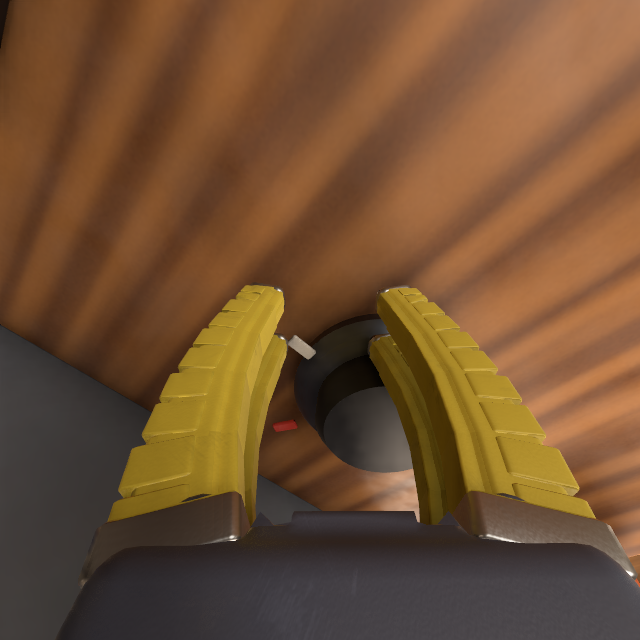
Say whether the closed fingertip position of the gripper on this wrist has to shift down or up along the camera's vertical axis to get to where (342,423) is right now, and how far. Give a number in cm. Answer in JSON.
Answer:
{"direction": "down", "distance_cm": 5.9}

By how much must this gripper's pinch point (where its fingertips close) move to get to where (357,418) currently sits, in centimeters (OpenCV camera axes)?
(1.7, 5.4, 0.9)

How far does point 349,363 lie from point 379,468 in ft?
0.25

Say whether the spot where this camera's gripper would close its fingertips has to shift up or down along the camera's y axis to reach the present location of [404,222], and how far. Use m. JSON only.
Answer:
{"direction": "up", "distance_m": 0.056}

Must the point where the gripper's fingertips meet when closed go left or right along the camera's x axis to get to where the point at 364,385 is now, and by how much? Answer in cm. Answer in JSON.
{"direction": "right", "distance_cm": 2.0}

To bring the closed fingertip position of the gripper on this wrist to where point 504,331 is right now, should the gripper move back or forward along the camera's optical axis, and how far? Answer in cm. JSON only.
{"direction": "forward", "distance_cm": 2.6}

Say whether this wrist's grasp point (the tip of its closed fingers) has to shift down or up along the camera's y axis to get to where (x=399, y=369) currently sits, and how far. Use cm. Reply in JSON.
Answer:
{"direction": "down", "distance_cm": 2.1}

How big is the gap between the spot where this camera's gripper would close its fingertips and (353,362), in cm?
3.3

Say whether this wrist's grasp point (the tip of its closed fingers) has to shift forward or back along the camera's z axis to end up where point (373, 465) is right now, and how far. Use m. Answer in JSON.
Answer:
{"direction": "forward", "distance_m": 0.030}

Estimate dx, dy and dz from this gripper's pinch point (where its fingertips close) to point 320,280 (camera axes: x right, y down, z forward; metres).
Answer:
(-0.005, -0.027, 0.019)

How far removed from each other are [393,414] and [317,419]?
4.8 cm

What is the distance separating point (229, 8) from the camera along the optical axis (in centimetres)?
11.3

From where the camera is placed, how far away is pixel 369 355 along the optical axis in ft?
0.54

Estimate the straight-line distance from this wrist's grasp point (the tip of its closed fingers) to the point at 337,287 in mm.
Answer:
31

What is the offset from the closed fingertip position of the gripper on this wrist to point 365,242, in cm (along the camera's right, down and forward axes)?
(2.1, -4.7, 0.6)

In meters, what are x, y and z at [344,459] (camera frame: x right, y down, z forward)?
(0.016, 0.092, 0.178)

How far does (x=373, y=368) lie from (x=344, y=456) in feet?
0.22

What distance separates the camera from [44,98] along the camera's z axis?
0.13 m

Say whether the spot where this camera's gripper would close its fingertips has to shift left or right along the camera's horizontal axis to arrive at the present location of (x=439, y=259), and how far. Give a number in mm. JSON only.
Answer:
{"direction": "right", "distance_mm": 64}

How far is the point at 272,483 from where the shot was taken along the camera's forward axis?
0.26 meters
